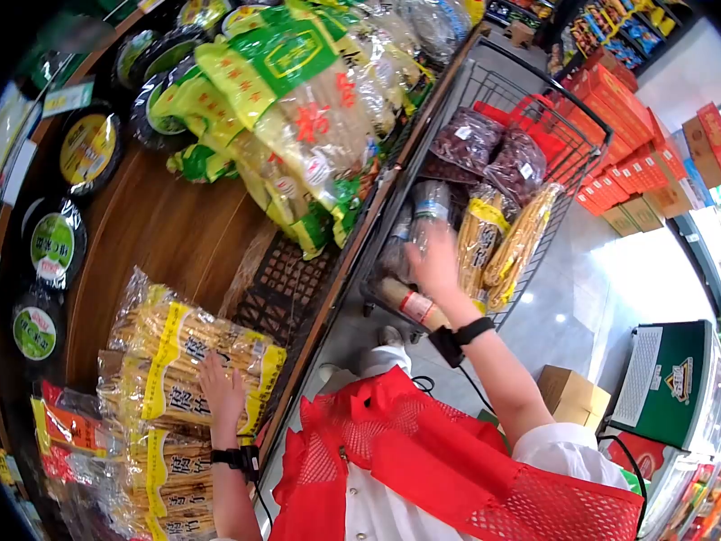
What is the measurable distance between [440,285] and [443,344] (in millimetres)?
93

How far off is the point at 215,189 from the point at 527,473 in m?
0.775

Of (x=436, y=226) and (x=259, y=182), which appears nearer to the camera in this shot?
(x=436, y=226)

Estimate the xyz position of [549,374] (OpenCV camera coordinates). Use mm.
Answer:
(1095, 589, 1252)

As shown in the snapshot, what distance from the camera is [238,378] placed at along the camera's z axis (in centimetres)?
46.3

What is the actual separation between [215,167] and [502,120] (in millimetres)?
803

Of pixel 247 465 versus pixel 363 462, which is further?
pixel 247 465

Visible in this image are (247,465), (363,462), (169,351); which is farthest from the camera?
(169,351)

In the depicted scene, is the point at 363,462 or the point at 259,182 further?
the point at 259,182

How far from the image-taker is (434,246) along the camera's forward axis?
445mm

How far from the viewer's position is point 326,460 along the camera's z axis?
0.313 meters

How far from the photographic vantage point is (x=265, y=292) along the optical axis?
2.235ft

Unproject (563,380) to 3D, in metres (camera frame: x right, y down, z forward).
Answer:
(1.068, 0.564, 1.087)

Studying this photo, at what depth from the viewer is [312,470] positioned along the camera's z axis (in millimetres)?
292

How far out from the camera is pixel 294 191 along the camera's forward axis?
1.685 ft

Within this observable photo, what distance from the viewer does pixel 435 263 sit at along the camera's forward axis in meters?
0.437

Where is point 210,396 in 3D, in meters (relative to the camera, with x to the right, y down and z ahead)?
(-0.287, 0.228, 0.429)

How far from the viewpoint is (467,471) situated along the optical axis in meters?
0.189

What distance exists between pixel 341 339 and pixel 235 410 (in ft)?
3.139

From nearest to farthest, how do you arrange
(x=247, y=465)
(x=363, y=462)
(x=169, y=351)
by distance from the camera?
(x=363, y=462) < (x=247, y=465) < (x=169, y=351)

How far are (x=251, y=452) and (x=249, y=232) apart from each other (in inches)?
20.61

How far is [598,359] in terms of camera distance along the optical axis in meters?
1.352

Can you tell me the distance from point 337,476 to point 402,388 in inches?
8.46
